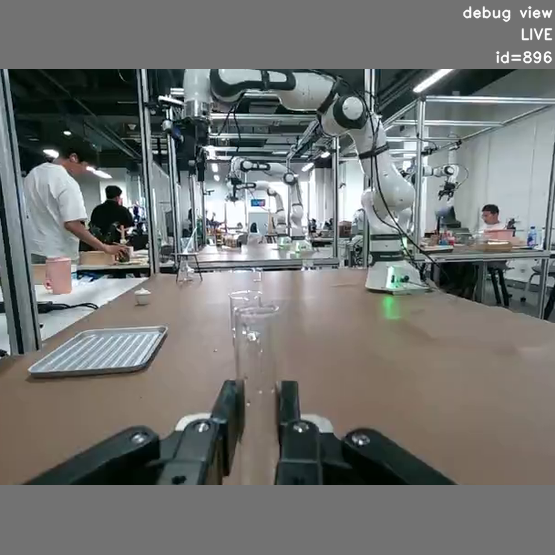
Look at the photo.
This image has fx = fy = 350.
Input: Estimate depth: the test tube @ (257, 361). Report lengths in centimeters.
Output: ~14.3 cm
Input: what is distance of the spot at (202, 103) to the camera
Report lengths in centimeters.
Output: ~102.6 cm
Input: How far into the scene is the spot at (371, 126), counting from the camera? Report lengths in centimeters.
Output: ~108.9 cm
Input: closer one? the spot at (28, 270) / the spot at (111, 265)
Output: the spot at (28, 270)
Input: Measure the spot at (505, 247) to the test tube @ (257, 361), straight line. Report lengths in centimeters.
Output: ~340.1 cm
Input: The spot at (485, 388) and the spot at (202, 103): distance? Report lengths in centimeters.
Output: ~99.1 cm
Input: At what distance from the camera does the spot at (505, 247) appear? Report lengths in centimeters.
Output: ~293.6 cm
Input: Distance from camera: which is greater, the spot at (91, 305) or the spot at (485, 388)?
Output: the spot at (91, 305)
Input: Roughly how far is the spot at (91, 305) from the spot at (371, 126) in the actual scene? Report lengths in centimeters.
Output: ~105.7 cm
